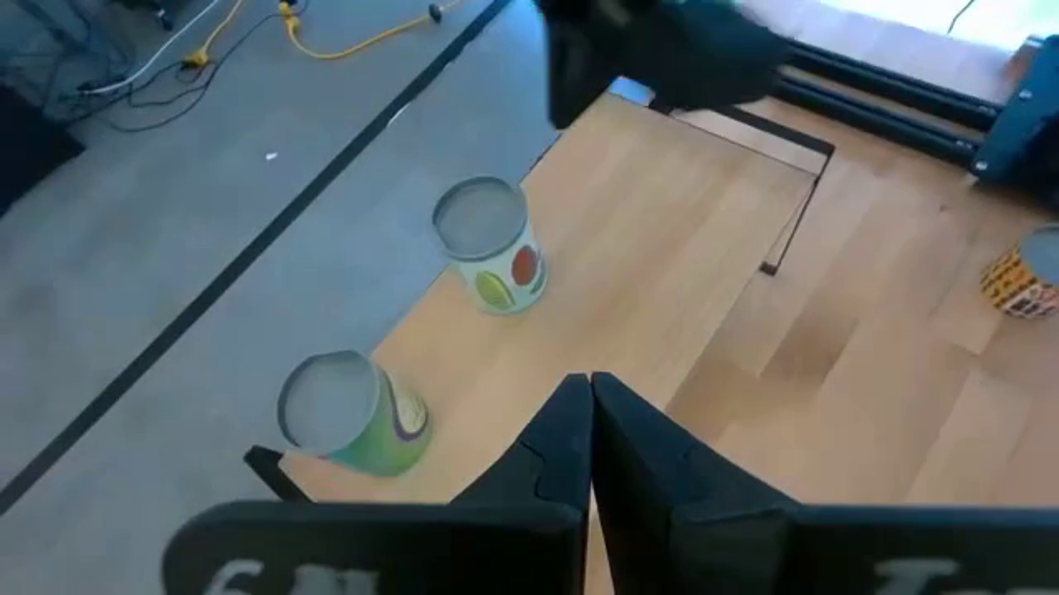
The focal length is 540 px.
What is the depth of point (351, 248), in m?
1.722
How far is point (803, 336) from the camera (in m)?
0.499
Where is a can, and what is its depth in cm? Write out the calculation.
Pixel: (483, 228)
Opposite edges: (450, 259), (532, 232)
Size in pixels = √((532 - 450)² + (259 - 232)²) = 86 px
Real size ≈ 5.2 cm
Distance from the camera = focal length · real size / size in pixels = 540 · 5.2 / 86 = 32.7 cm
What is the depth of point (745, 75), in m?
0.212
